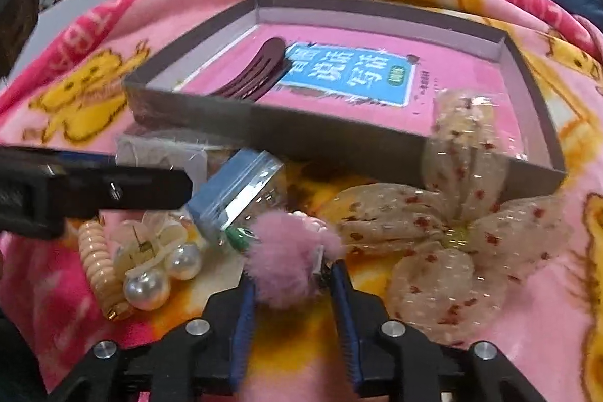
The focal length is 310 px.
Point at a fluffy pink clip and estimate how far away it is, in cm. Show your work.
Location: (287, 263)
Edge pixels: (285, 308), (301, 213)
Size in pixels = √((301 - 285)² + (308 - 213)²) = 96 px
Physical size ≈ 3.8 cm
Depth = focal length × physical size / size in pixels = 310 × 3.8 / 96 = 12.3 cm
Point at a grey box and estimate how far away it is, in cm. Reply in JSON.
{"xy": [348, 132], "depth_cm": 15.1}
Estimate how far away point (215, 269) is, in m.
0.143
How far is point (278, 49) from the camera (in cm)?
23.7
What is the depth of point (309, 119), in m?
0.155
